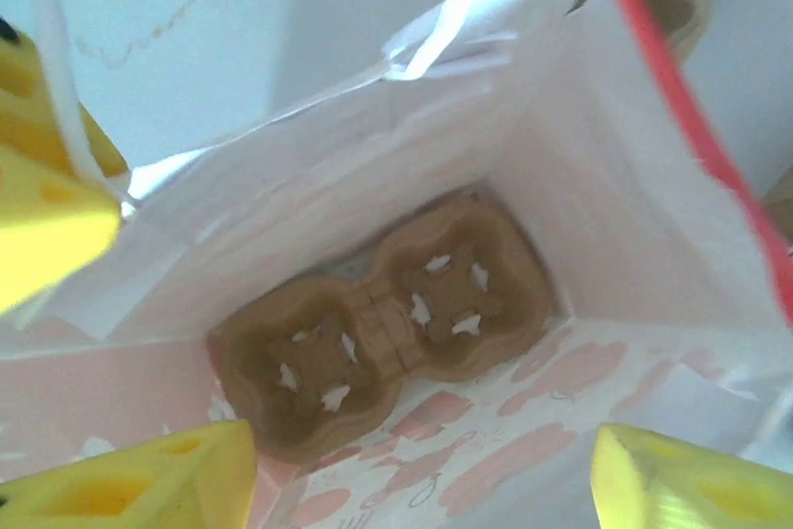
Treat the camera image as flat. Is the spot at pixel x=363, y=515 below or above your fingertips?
Below.
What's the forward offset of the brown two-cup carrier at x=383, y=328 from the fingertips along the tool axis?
21.6cm.
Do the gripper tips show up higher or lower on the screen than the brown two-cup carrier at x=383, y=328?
Lower.
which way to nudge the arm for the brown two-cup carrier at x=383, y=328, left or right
Left.
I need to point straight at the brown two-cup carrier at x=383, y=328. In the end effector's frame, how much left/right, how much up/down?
Left by 2.6cm, then down by 12.0cm.
